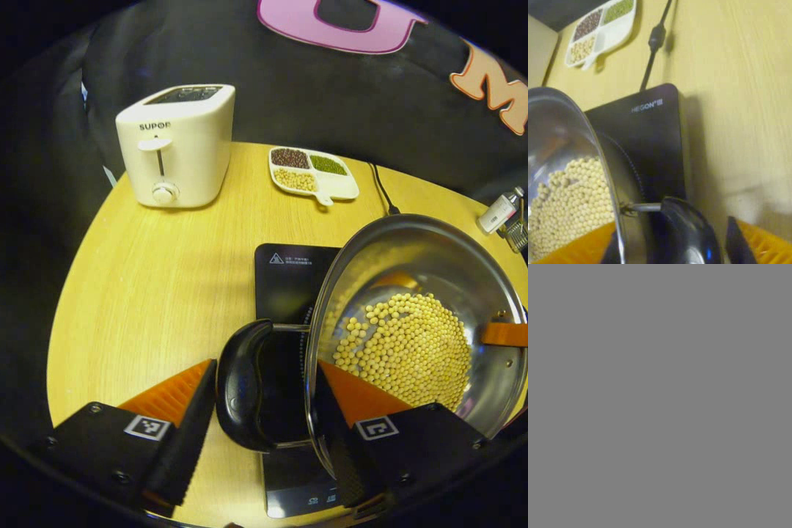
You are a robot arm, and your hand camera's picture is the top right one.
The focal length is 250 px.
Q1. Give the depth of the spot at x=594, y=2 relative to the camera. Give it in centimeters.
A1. 44

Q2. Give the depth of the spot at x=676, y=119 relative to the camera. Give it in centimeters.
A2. 21

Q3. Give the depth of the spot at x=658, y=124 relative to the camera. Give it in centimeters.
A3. 21

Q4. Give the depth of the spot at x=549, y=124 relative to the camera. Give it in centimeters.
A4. 23

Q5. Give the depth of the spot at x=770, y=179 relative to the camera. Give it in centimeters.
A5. 19

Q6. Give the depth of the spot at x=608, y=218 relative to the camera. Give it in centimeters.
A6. 19

